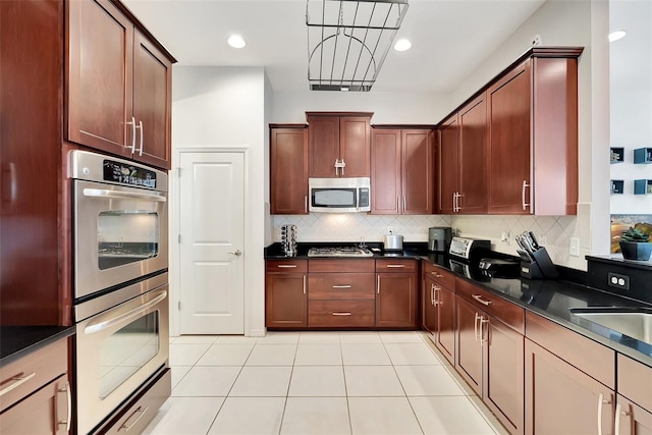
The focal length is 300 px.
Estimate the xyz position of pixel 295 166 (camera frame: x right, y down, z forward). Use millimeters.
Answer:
(-372, -631, 3715)

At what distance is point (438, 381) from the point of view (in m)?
2.45

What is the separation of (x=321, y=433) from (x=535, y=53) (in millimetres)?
2759

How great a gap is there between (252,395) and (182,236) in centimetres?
189

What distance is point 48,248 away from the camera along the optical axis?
1255mm

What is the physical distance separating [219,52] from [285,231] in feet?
6.65

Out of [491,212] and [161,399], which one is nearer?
[161,399]

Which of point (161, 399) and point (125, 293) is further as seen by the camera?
point (161, 399)

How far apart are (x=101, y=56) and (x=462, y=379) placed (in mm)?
3206

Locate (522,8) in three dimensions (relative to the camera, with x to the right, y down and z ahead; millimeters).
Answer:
(1537, -1636, 2350)

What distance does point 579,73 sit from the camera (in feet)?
6.36

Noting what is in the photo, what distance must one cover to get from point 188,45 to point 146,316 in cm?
256

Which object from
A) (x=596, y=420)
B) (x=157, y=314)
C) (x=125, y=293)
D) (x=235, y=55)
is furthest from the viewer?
(x=235, y=55)

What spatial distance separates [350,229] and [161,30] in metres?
2.94

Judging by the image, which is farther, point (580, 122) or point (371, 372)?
point (371, 372)

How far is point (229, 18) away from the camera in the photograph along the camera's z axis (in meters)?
2.54

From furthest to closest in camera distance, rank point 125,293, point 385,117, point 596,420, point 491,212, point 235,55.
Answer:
point 385,117, point 235,55, point 491,212, point 125,293, point 596,420

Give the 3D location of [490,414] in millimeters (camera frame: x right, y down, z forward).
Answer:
(1125, 1345, 2051)

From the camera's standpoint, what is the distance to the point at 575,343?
127 cm

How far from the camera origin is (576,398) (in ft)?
4.18

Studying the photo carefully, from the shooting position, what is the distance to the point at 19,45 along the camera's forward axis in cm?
122

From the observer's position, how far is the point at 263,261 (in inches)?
133

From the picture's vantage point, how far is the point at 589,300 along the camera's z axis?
64.6 inches
